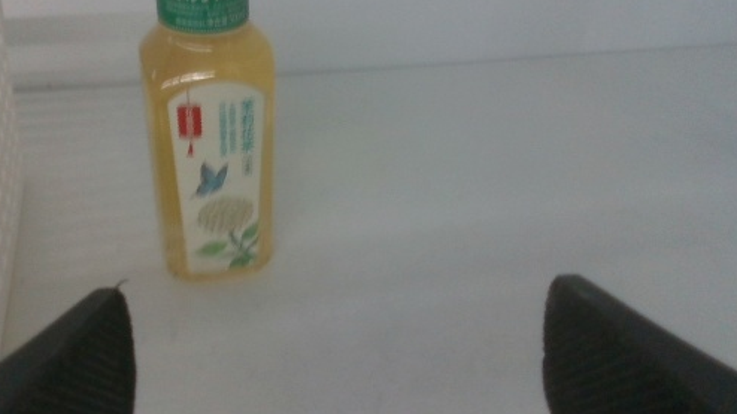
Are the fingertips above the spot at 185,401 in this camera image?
yes
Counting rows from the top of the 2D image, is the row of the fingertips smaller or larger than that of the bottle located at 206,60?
larger
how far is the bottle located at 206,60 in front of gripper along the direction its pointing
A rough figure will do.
191mm
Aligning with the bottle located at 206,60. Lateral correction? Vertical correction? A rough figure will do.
left 51mm and up 2mm
